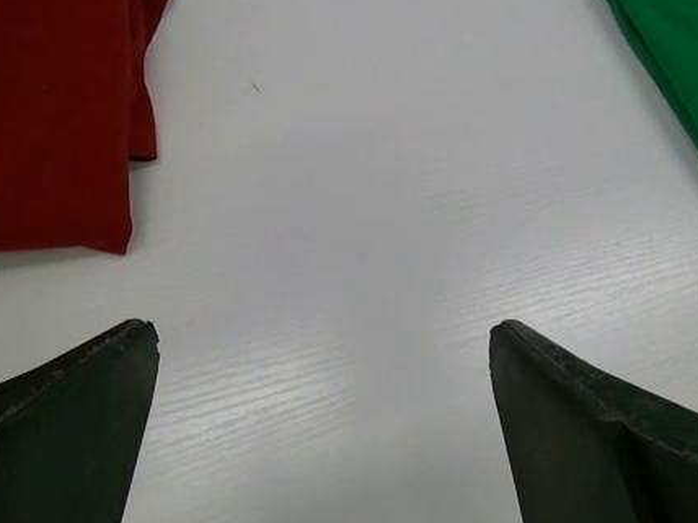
- Estimate the true distance between point (669, 313) and point (269, 95).
- 9.6 inches
- Is point (59, 315) located more distant from the camera compared to point (540, 471)? Write 1 for yes and 0 for no.
- 1
- Depth estimate for point (269, 95), please.
- 14.1 inches
- the camera and point (134, 338) more than 8 inches apart? Write 1 for yes and 0 for no.
- 0
- how far is it point (481, 44) to point (59, 315)
- 10.9 inches
- Point (481, 44) — depth?
- 14.6 inches
